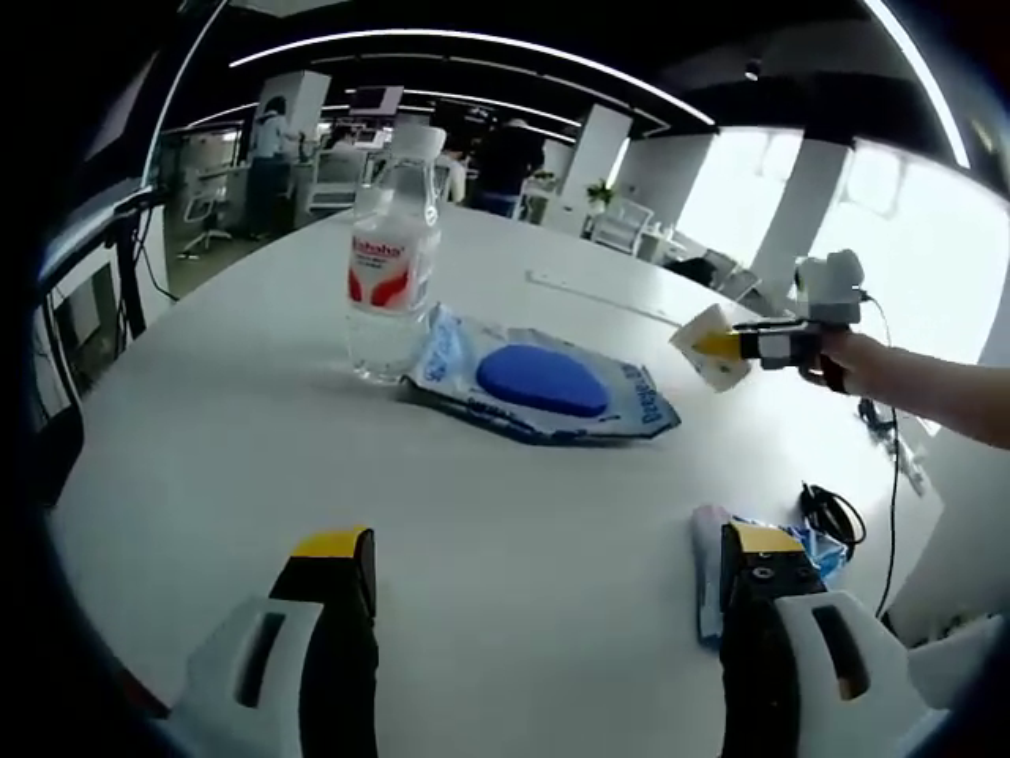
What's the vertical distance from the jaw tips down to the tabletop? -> 5.0 centimetres
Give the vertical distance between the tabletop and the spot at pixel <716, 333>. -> 8.5 centimetres
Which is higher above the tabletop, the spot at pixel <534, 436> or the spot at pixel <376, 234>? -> the spot at pixel <376, 234>
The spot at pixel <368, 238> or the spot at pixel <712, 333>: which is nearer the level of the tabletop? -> the spot at pixel <712, 333>
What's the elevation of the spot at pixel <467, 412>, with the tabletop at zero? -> 0.0 centimetres
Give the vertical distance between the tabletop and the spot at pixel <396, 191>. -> 13.6 centimetres
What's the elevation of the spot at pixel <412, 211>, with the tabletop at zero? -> 12.6 centimetres
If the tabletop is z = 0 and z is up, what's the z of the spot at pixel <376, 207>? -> 12.6 centimetres
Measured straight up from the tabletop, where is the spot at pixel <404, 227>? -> 11.7 centimetres
